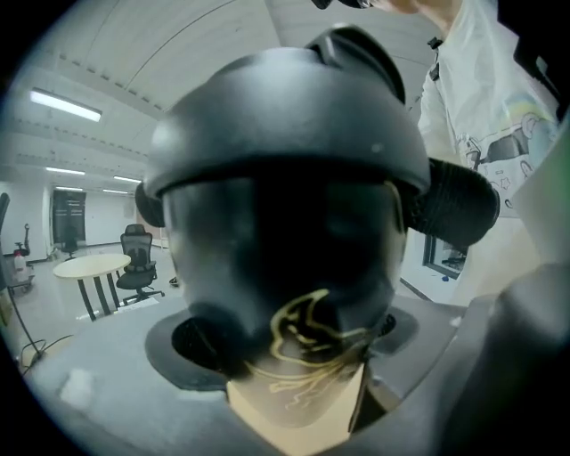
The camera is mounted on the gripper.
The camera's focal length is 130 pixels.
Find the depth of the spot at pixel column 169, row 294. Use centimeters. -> 154.5
